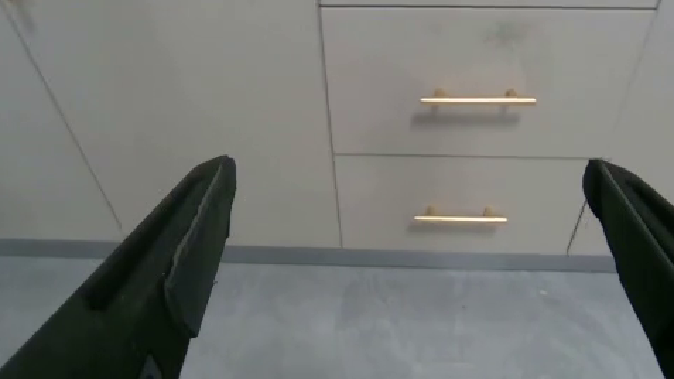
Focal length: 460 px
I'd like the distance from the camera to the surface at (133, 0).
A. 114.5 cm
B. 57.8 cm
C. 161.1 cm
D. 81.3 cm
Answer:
B
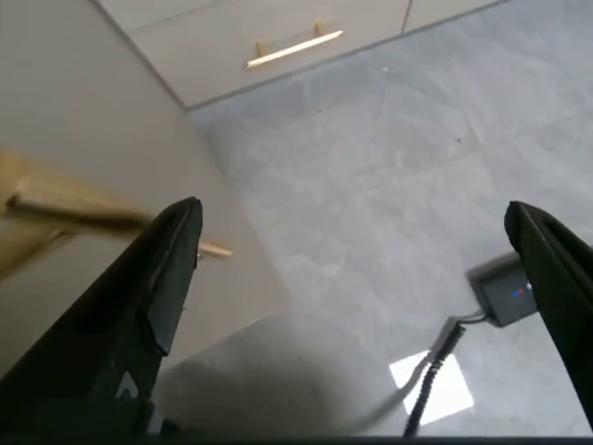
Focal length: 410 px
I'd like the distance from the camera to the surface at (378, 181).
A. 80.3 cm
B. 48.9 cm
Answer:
A
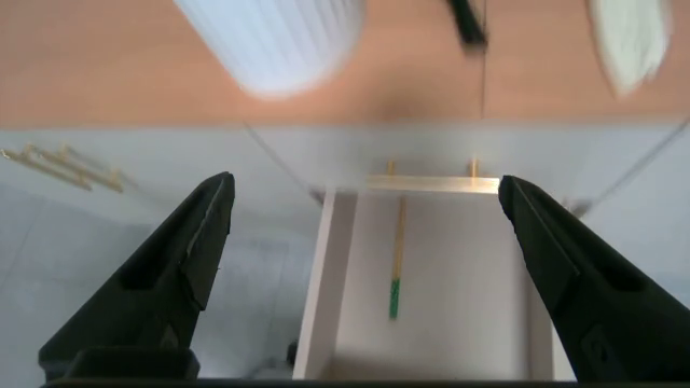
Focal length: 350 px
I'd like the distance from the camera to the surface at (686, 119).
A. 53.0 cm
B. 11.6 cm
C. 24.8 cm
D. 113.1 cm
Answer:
C
